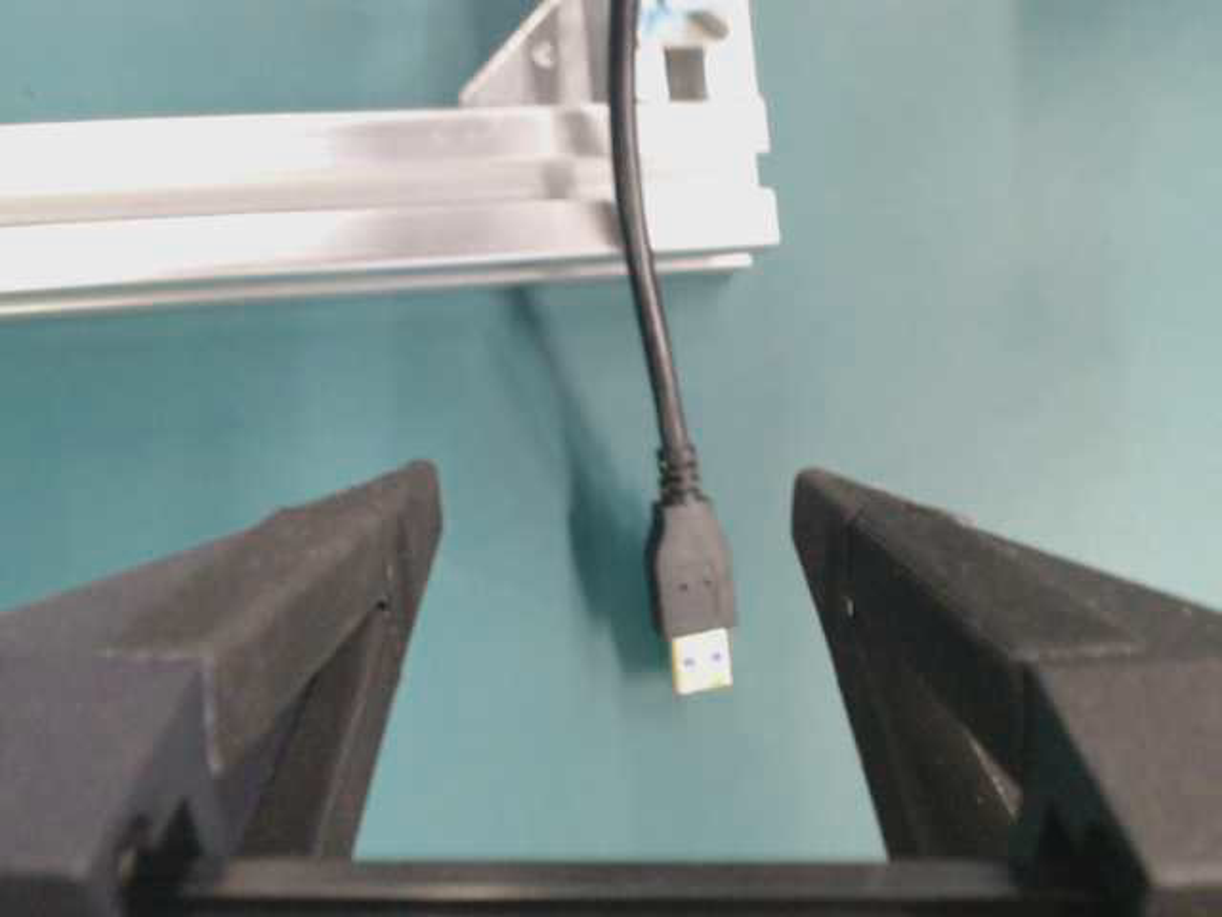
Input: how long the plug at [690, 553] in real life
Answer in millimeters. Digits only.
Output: 42
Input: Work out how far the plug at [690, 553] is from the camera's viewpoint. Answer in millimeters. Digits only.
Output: 246
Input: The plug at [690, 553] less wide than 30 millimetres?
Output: yes
